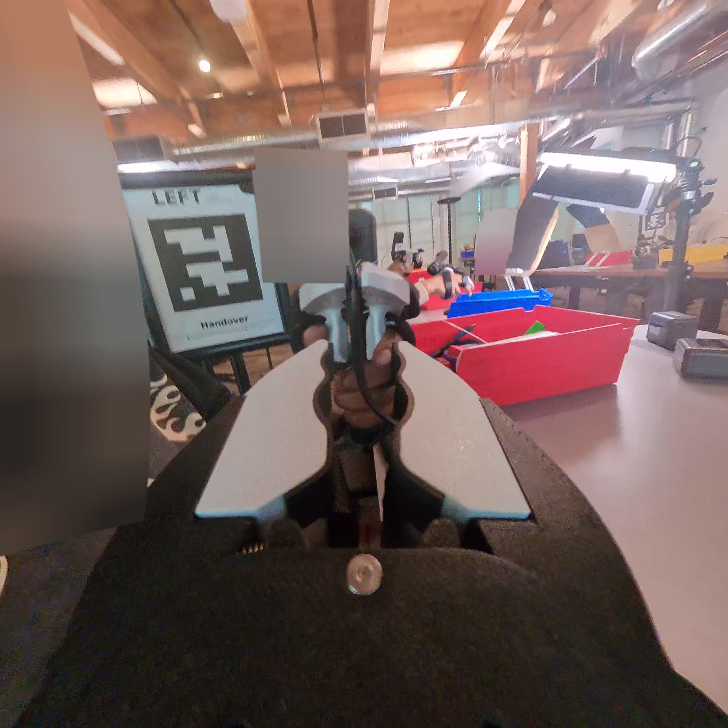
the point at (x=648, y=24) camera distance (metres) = 3.33
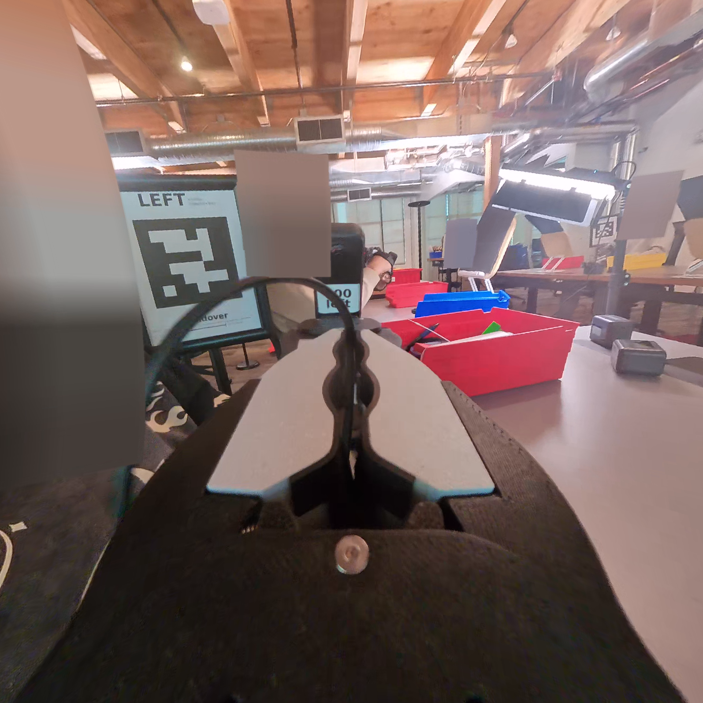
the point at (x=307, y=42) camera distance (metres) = 3.33
